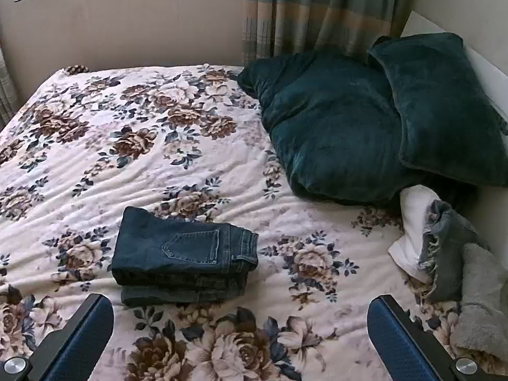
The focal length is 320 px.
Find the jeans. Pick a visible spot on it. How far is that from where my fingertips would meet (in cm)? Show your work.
Where the fingertips would meet: at (241, 295), depth ≈ 12.9 cm
Jeans: at (164, 260), depth ≈ 65.7 cm
Ahead = object depth - fingertip depth = 65.7 - 12.9 = 52.8 cm
Right of the fingertips ≈ -15.7 cm
Down from the fingertips ≈ 7.7 cm
Distance = √(ahead² + right² + down²) = √(52.8² + (-15.7)² + 7.7²) = 55.6 cm
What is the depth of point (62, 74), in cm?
143.1
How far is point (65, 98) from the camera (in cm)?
127.8
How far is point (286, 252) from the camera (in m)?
0.794
